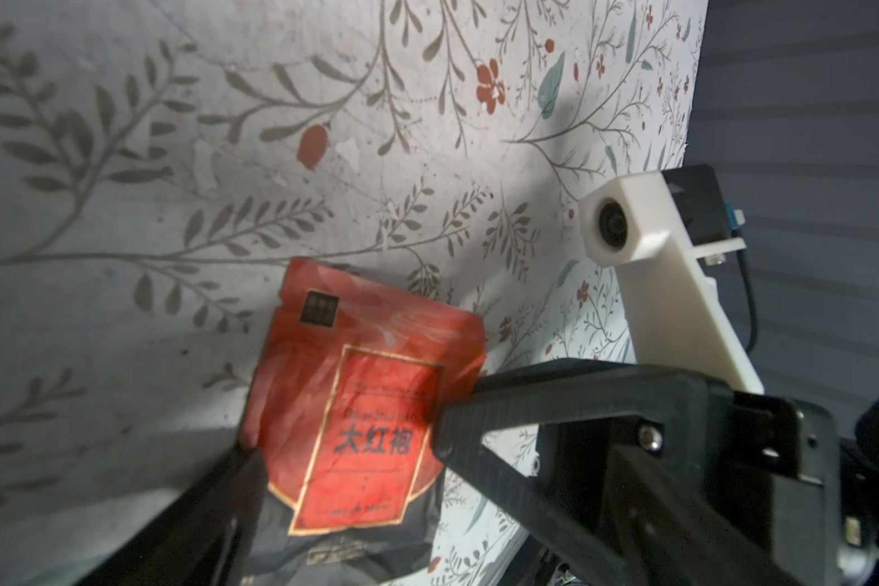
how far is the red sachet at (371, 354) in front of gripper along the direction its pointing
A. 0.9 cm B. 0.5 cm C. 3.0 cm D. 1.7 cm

C

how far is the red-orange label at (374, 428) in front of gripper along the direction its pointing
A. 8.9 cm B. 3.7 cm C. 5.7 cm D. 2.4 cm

D

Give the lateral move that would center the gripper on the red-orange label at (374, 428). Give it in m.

left: 0.019 m

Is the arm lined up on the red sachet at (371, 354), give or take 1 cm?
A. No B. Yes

A

